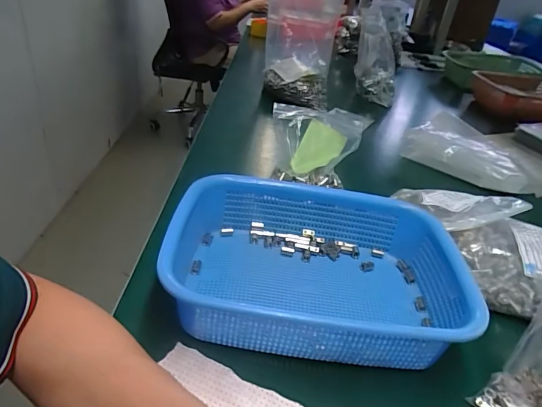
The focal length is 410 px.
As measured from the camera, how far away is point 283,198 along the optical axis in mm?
485

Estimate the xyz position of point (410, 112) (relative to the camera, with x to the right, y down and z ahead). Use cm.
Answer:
(46.2, -30.1, 134.6)

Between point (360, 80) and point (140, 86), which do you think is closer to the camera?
point (360, 80)

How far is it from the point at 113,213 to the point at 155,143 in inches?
20.34

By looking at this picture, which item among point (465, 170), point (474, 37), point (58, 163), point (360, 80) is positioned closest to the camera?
point (465, 170)

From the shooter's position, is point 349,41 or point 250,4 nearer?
point 349,41

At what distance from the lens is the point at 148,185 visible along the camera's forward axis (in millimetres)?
2569

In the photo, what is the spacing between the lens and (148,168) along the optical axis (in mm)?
2560

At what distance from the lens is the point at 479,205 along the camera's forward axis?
0.517 meters

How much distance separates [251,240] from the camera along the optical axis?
0.485m

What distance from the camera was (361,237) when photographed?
0.504m

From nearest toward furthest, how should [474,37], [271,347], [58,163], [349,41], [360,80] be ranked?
[271,347]
[360,80]
[349,41]
[474,37]
[58,163]

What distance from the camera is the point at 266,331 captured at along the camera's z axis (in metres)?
0.333

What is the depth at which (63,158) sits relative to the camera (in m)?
2.439

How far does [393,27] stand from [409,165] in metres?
0.889

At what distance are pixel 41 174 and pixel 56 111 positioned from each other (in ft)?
1.326

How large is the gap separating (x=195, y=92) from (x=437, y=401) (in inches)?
99.93

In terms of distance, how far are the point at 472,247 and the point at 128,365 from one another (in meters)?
0.415

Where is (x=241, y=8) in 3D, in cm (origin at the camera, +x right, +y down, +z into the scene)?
(-14.4, -95.7, 199.4)

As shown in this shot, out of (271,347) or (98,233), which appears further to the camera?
(98,233)

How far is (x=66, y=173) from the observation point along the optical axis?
245.6 cm

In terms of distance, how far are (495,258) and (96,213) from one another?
2.473 metres

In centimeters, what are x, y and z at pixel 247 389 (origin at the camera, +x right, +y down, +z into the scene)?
(-1.9, 15.2, 33.1)
